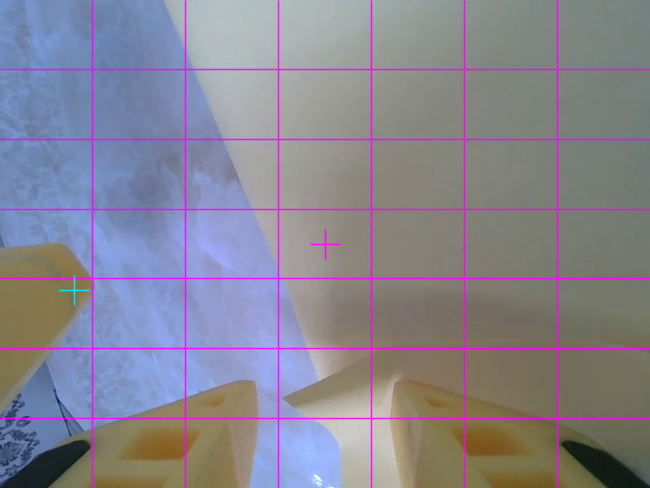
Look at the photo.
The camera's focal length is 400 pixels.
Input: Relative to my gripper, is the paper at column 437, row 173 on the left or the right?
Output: right
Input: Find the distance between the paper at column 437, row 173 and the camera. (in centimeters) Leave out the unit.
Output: 7.1
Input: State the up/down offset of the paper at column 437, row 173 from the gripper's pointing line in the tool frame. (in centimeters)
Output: up by 5.3
